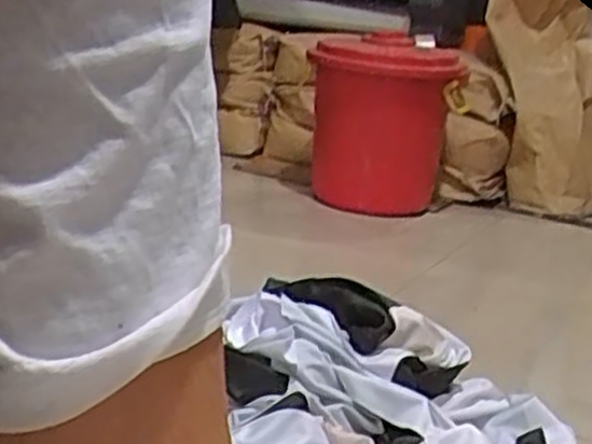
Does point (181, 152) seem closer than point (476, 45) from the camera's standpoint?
Yes

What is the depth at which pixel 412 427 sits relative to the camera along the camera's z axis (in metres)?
0.814

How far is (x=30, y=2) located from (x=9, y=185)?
0.049m

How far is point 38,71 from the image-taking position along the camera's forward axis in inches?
8.80

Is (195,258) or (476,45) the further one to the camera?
(476,45)

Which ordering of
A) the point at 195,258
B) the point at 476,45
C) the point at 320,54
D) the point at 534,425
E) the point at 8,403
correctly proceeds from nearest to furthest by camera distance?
1. the point at 8,403
2. the point at 195,258
3. the point at 534,425
4. the point at 320,54
5. the point at 476,45

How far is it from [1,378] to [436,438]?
0.628 meters

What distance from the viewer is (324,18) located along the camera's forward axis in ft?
6.283

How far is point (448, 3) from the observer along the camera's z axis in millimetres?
1847

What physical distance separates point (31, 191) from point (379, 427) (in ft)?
2.182

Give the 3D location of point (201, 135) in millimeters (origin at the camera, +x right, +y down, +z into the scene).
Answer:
(-29, -27, 257)

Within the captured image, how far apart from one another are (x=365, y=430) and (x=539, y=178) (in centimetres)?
113.3

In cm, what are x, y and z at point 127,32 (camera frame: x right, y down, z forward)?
(-4.7, -5.3, 23.2)

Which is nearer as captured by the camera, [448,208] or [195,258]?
[195,258]

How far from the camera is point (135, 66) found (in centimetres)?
23.4

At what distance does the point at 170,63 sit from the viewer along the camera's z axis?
24.2 centimetres

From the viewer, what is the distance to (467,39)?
6.506ft

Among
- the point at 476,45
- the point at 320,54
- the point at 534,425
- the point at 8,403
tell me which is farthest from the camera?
the point at 476,45

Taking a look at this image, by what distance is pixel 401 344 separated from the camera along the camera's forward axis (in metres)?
0.863

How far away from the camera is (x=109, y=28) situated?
0.750 ft

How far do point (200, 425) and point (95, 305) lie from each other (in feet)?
0.174

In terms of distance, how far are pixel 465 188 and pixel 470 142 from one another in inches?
4.01

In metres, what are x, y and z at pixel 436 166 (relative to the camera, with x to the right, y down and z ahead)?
(0.297, -0.118, 1.762)
